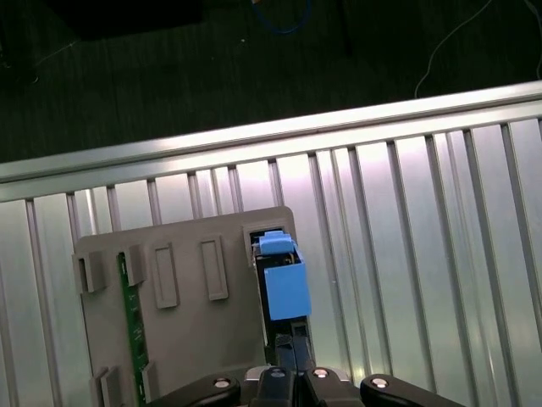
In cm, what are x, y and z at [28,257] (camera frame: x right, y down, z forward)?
(-23.3, 4.7, 31.7)

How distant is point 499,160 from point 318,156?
0.184 m

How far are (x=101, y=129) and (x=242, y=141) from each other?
0.986 meters

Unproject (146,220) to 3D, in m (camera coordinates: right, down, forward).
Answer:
(-0.120, 0.013, 0.321)

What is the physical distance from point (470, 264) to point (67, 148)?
1.210 meters

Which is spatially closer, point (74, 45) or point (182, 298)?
point (182, 298)

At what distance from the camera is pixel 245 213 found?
319 mm

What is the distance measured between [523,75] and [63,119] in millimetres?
1648

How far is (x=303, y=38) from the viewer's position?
117.5 centimetres

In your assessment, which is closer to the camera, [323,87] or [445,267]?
[445,267]

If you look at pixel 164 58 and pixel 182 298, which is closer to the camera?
pixel 182 298

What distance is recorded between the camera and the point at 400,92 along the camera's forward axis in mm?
1188

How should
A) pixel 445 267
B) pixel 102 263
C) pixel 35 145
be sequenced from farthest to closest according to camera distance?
pixel 35 145, pixel 445 267, pixel 102 263

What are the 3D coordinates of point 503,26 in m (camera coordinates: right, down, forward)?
(0.855, -0.666, 1.221)

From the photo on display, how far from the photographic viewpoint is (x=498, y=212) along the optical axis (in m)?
0.334

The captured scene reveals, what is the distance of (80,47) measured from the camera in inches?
44.54

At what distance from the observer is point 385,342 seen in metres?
0.327

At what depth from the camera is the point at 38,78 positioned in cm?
112.3

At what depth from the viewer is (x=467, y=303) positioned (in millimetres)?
330

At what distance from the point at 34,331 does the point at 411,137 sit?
41.1 centimetres

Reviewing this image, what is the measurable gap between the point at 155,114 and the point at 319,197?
96.6 centimetres

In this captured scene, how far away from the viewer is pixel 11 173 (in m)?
0.318

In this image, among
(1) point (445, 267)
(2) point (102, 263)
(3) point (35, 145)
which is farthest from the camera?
(3) point (35, 145)
